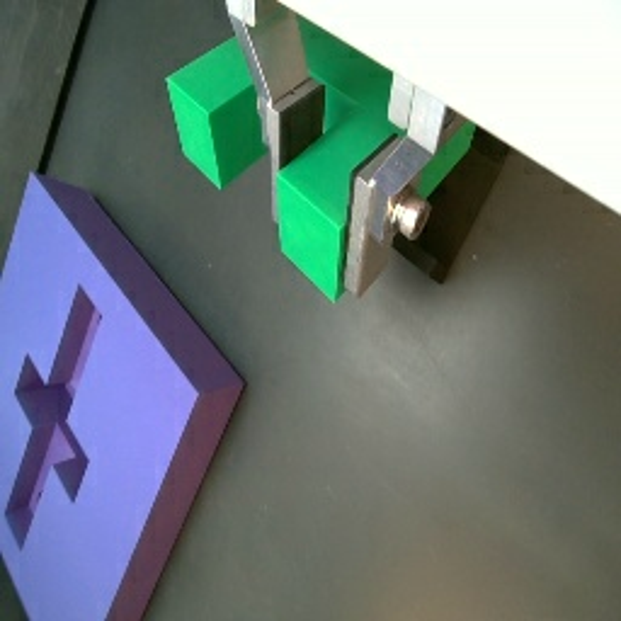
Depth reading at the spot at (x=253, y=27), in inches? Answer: Around 5 inches.
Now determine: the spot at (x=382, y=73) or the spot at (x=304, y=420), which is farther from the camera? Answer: It would be the spot at (x=304, y=420).
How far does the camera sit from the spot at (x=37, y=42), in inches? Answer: The spot at (x=37, y=42) sits about 14 inches away.
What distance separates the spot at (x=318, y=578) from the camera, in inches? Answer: Approximately 10 inches.
